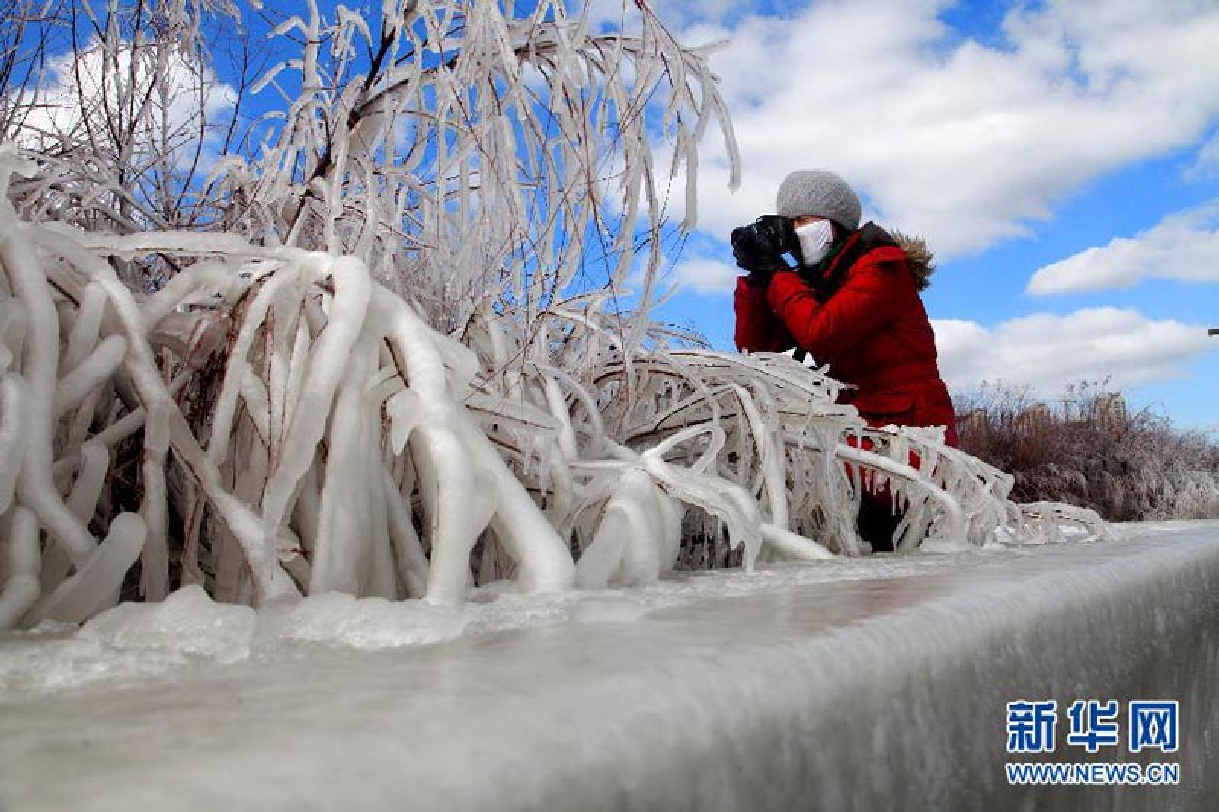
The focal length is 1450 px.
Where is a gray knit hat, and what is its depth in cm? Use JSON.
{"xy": [819, 197], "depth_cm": 414.9}
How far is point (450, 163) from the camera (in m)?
2.162
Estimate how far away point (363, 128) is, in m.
2.343
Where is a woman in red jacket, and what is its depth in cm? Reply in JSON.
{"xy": [843, 313], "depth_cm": 360.7}
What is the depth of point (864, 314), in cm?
362.2
